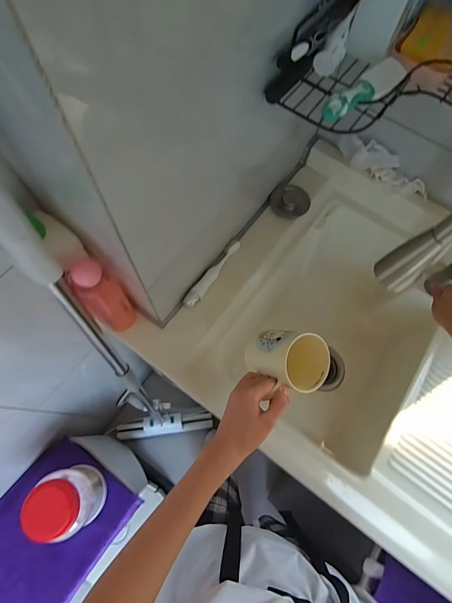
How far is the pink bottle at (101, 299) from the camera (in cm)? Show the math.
Edge pixels: (72, 265), (133, 326)
True size ≈ 13.2 cm
Apparent size = √((133 - 72)² + (326 - 265)²) = 86 px
Focal length ≈ 320 px
Depth = focal length · true size / apparent size = 320 · 13.2 / 86 = 49.1 cm
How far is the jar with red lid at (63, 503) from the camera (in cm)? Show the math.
Edge pixels: (23, 532), (102, 474)
True size ≈ 24.3 cm
Apparent size = √((102 - 23)² + (532 - 474)²) = 98 px
Depth = focal length · true size / apparent size = 320 · 24.3 / 98 = 79.3 cm
